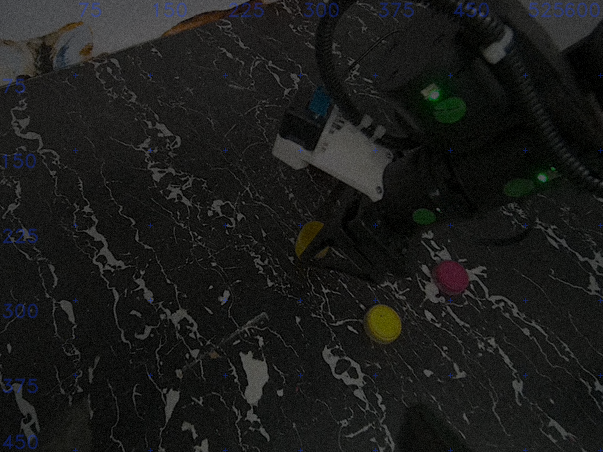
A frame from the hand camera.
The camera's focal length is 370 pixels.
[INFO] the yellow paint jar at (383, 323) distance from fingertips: 29cm
